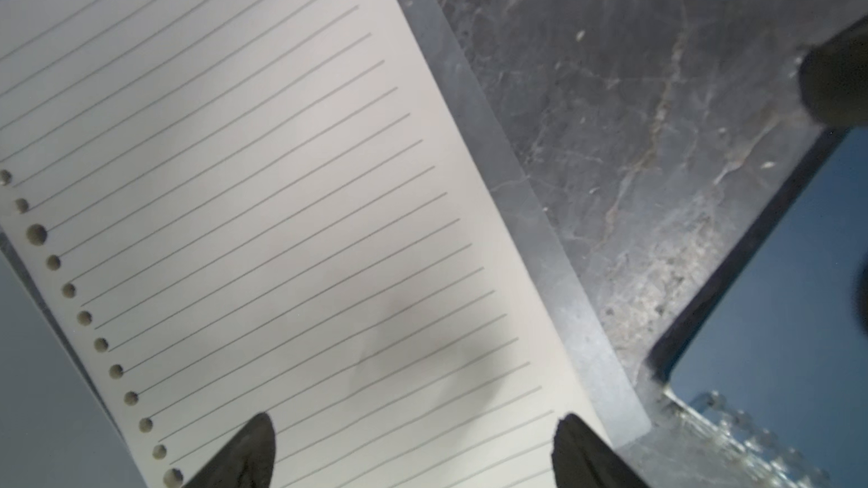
(1) Tell me how much farther the gripper must advance to line up with the cream lined top page at pixel 199,91. Measure in cm.
Solution: 5.7
(2) You're looking through the wrist camera. How would you move to aim straight at the cream lined top page at pixel 199,91 in cm?
Solution: 6.7 left and 6.8 up
